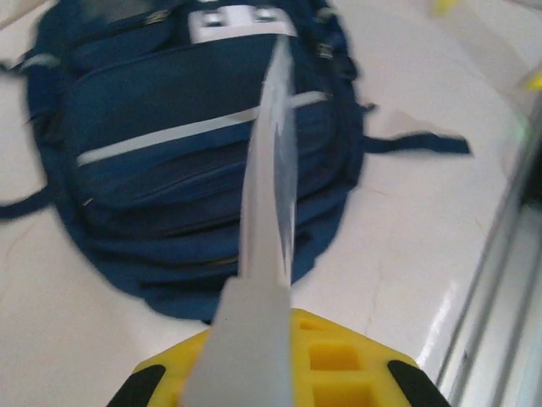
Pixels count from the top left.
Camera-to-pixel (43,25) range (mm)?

approx. 403 mm

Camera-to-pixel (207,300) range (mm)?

approx. 265 mm

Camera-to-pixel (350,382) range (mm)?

approx. 58 mm

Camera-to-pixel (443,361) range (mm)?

approx. 292 mm

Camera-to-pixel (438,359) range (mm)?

approx. 293 mm

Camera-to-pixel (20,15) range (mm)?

approx. 512 mm

